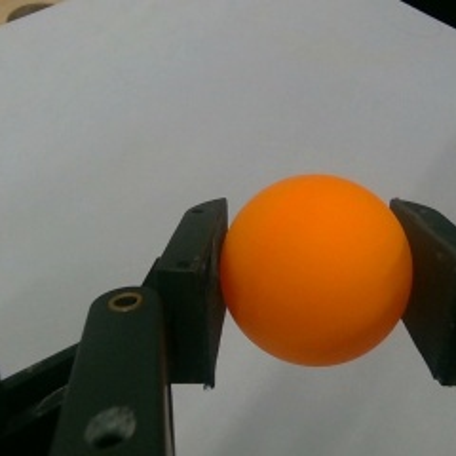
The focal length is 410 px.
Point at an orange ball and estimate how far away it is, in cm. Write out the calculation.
Location: (314, 265)
Opposite edges: (221, 270), (411, 270)
Span in the image = 411 - 221 = 190 px
Actual span: about 4.0 cm
Depth = focal length * actual span / span in the image = 410 * 4.0 / 190 = 8.6 cm
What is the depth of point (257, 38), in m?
0.312
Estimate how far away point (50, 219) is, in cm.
20.1
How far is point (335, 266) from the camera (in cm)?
7.9
